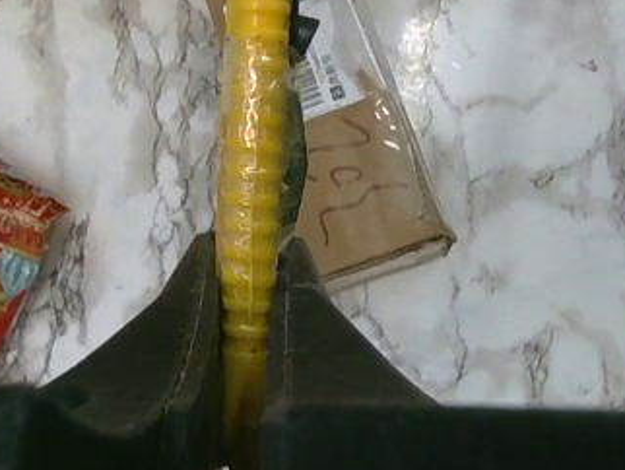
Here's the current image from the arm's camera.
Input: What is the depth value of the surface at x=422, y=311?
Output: 41 cm
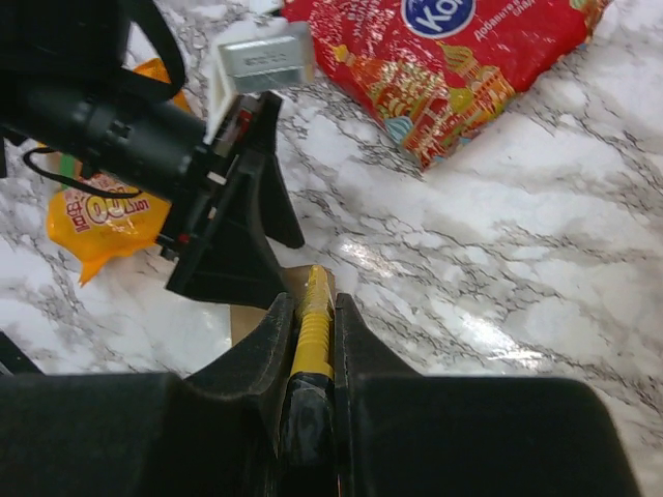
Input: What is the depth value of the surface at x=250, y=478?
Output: 6 cm
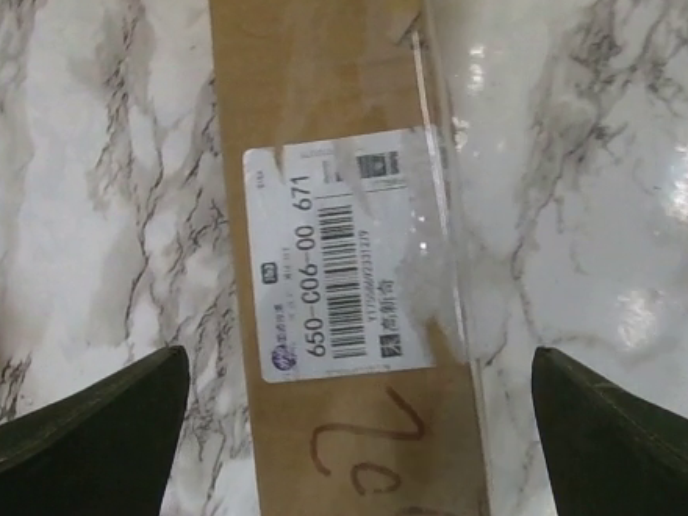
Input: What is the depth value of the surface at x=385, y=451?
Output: 18 cm
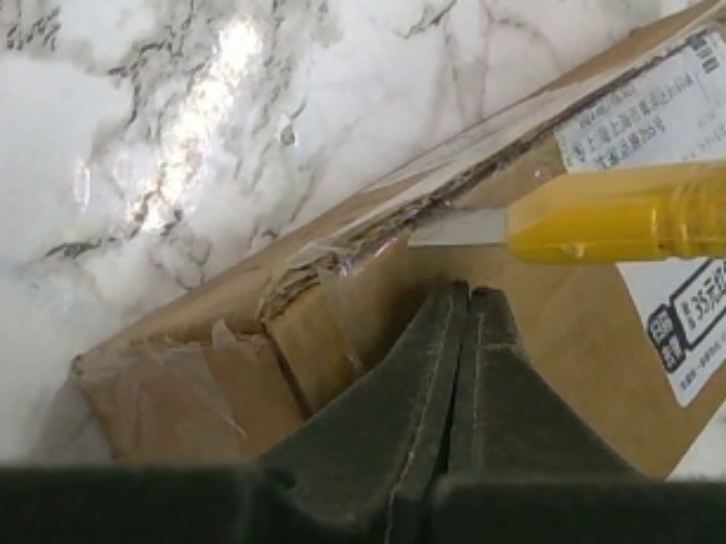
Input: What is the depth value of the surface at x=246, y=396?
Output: 14 cm
